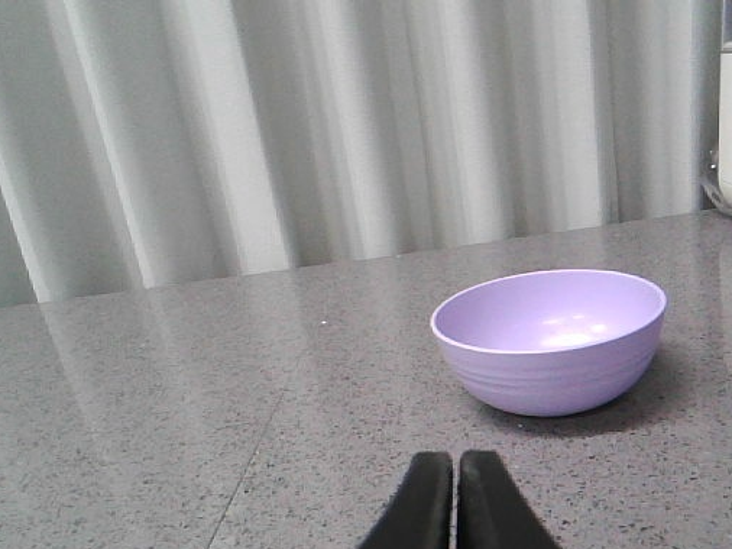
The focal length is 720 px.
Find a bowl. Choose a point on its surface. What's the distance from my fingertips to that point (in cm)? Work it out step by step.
Where the fingertips would meet: at (458, 509), depth ≈ 12.0 cm
Bowl: at (549, 362), depth ≈ 34.5 cm
Forward = object depth - fingertip depth = 34.5 - 12.0 = 22.5 cm
Right of the fingertips ≈ 4.3 cm
Down from the fingertips ≈ -1.4 cm
Total distance = sqrt(forward^2 + right^2 + down^2) = sqrt(22.5^2 + 4.3^2 + (-1.4)^2) = 22.9 cm
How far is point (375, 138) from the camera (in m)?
0.793
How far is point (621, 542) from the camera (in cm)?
29.3
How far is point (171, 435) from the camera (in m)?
0.463
